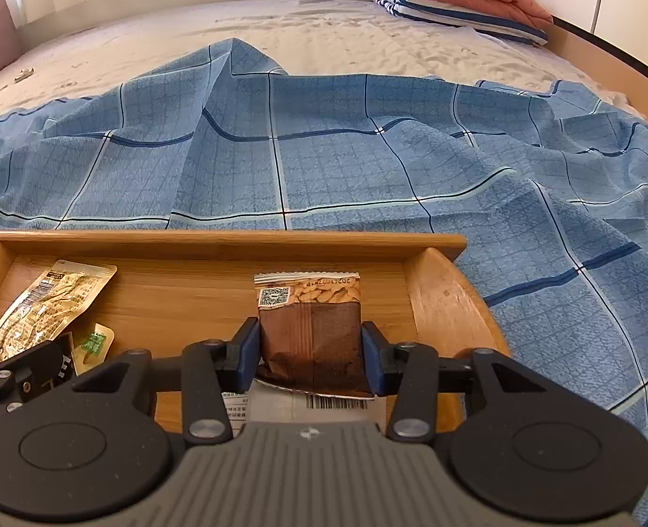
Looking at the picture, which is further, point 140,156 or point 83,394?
point 140,156

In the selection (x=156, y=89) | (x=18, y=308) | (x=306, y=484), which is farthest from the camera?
(x=156, y=89)

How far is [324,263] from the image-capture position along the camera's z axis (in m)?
0.22

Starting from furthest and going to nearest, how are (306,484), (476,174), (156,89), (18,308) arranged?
(156,89), (476,174), (18,308), (306,484)

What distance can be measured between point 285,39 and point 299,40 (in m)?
0.03

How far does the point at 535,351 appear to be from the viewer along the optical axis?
185mm

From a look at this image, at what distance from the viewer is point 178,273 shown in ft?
0.67

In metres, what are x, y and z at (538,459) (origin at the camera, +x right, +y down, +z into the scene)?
(0.036, 0.034, 0.044)

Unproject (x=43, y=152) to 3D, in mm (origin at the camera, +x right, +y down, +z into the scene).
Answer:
(-283, -108, 257)

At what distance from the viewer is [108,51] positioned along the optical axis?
62.3 cm

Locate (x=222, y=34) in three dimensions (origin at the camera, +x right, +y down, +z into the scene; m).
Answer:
(-0.224, -0.509, 0.640)

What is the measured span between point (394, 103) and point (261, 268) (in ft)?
0.84

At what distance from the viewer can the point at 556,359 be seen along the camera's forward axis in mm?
180

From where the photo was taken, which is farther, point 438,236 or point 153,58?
point 153,58

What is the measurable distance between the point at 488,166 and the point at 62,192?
390 millimetres

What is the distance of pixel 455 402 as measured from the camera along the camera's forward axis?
0.472 ft

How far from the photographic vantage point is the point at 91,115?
0.998 ft

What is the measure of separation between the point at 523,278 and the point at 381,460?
0.707 ft

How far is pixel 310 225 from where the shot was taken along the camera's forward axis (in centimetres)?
25.0

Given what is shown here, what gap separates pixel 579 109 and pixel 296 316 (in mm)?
571

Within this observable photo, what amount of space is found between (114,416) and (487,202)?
0.28 m

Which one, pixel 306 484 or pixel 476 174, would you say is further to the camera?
pixel 476 174

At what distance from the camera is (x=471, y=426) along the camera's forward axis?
5.6 cm
